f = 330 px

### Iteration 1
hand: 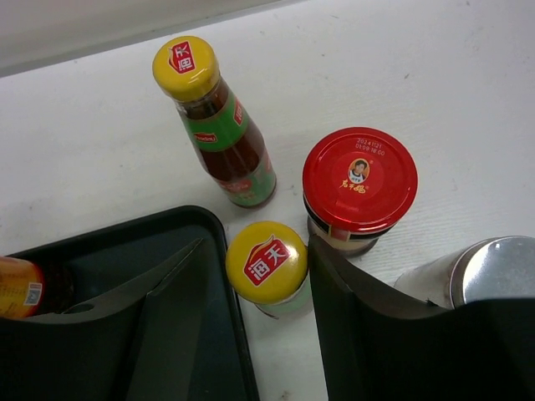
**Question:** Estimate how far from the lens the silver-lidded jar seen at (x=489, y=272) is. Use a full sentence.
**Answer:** The estimated depth of the silver-lidded jar seen at (x=489, y=272) from the camera is 15.4 cm.

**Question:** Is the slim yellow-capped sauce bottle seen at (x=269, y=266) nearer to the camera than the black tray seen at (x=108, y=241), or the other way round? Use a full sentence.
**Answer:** Weighing the black tray seen at (x=108, y=241) against the slim yellow-capped sauce bottle seen at (x=269, y=266) for camera distance, the nearer is the slim yellow-capped sauce bottle.

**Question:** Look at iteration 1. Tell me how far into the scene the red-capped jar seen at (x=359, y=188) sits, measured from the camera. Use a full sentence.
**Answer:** The red-capped jar seen at (x=359, y=188) is at a depth of 18.9 cm.

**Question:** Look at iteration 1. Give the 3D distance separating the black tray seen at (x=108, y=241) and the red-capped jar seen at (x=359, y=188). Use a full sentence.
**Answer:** Measured point to point, the black tray seen at (x=108, y=241) and the red-capped jar seen at (x=359, y=188) are 26.6 cm apart.


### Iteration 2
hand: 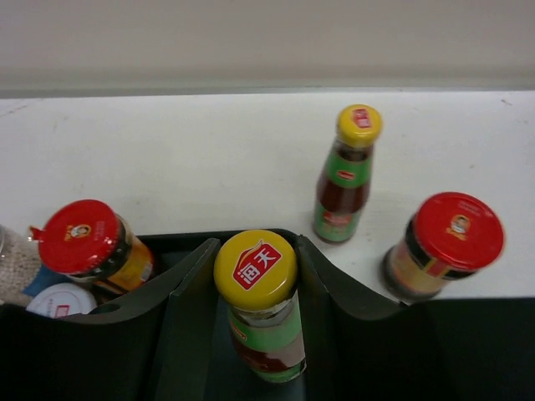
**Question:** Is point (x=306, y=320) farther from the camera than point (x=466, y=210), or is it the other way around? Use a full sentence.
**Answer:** Of point (x=306, y=320) and point (x=466, y=210), the camera is farther from point (x=466, y=210).


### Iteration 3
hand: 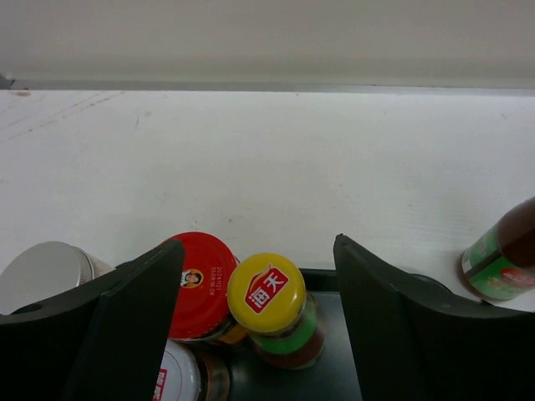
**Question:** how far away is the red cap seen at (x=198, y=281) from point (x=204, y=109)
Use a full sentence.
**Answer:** The direct distance between point (x=204, y=109) and the red cap seen at (x=198, y=281) works out to 31.9 cm.


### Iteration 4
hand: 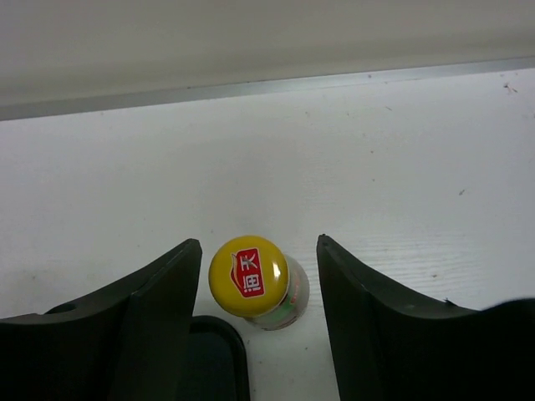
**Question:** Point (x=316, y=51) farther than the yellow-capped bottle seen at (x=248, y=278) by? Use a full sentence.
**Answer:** Depth-wise, point (x=316, y=51) exceeds the yellow-capped bottle seen at (x=248, y=278) by 23.9 cm.


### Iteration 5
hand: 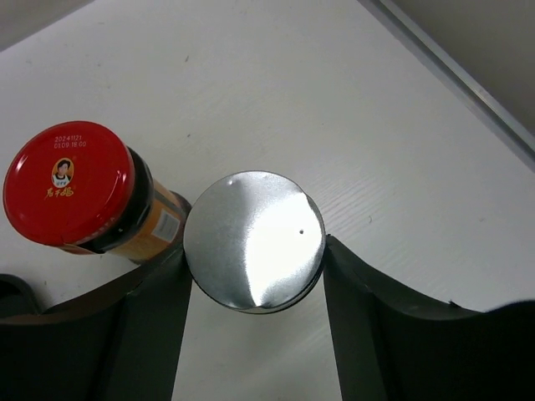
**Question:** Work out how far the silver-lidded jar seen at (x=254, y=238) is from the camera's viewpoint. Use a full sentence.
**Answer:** In this image, the depth of the silver-lidded jar seen at (x=254, y=238) is roughly 12.6 cm.


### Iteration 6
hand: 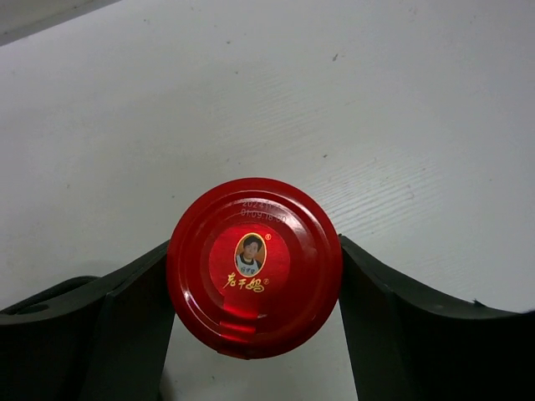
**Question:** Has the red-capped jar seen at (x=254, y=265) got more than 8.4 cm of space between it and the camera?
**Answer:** Yes.

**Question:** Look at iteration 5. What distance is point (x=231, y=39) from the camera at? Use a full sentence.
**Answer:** The depth of point (x=231, y=39) is 34.7 cm.

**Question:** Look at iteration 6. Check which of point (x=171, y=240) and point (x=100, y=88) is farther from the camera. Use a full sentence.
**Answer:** Measured from the camera, the farther of point (x=171, y=240) and point (x=100, y=88) is point (x=100, y=88).

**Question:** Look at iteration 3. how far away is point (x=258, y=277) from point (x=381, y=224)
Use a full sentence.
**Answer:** Point (x=258, y=277) lies at a distance from point (x=381, y=224) of about 22.6 cm.

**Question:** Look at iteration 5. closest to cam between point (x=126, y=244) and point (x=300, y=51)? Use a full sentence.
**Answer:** Of point (x=126, y=244) and point (x=300, y=51), the camera is closer to point (x=126, y=244).

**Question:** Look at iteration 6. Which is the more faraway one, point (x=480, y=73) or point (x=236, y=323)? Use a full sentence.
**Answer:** For point (x=480, y=73) versus point (x=236, y=323), the deeper object is point (x=480, y=73).

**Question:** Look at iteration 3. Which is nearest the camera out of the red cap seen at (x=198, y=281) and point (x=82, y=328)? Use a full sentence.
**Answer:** Of the two, the red cap seen at (x=198, y=281) and point (x=82, y=328), the one nearest the camera is point (x=82, y=328).

